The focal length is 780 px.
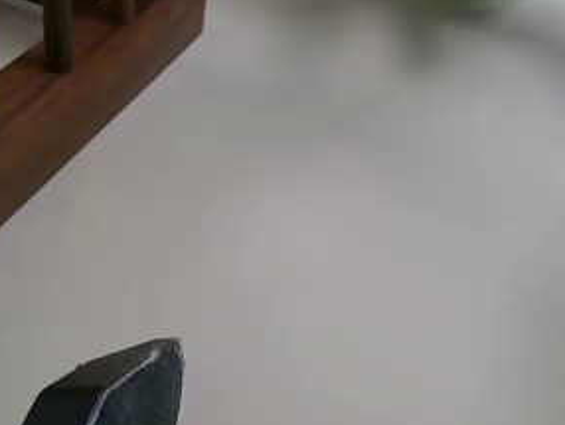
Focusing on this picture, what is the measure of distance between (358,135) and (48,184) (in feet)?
0.34

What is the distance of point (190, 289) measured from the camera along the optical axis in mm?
196

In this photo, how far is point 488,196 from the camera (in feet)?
0.84

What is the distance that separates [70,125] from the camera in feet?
0.74

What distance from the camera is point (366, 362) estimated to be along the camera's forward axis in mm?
187

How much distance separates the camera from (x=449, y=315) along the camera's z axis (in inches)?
8.11

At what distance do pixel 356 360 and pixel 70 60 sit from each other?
119 mm

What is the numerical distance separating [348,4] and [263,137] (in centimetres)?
11.8

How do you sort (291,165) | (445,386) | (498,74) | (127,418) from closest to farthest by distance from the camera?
(127,418) < (445,386) < (291,165) < (498,74)

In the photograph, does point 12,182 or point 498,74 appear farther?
point 498,74

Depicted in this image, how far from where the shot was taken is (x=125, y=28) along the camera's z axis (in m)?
0.26

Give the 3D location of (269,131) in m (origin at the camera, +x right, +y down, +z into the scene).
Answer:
(-0.004, -0.026, 0.259)

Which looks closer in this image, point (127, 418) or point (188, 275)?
point (127, 418)

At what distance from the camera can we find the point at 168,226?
0.21m

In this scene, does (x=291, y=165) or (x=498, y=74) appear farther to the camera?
(x=498, y=74)

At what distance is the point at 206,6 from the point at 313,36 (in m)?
0.04

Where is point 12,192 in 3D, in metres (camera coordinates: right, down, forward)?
(-0.068, -0.005, 0.205)

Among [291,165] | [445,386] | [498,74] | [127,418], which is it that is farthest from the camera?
[498,74]

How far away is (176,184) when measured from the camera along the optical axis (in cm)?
22.9

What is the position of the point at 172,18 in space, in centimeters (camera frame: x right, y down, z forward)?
(-3.7, -6.5, 27.4)

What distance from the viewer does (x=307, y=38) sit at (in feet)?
1.04

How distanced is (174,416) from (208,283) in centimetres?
10.0

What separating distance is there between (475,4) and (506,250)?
0.18 m
